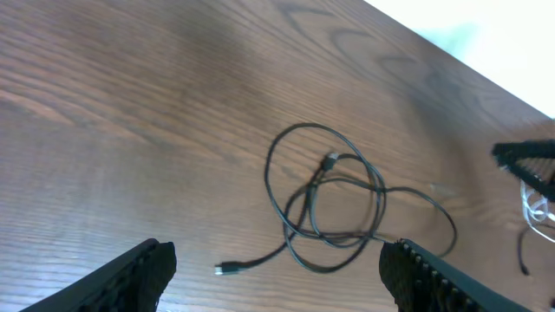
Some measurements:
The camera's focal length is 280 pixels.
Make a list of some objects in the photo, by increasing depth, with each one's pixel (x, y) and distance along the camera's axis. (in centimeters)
black plastic part: [508, 156]; 29.7 cm
black USB cable: [297, 217]; 38.7 cm

